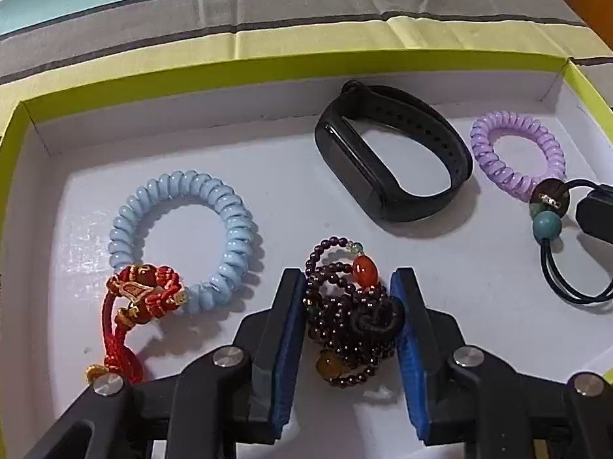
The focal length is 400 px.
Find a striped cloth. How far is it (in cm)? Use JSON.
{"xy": [100, 36], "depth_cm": 19.1}
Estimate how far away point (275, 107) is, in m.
0.167
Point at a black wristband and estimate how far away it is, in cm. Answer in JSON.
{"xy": [347, 154], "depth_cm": 14.9}
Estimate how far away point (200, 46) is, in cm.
19.8
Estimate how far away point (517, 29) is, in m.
0.272
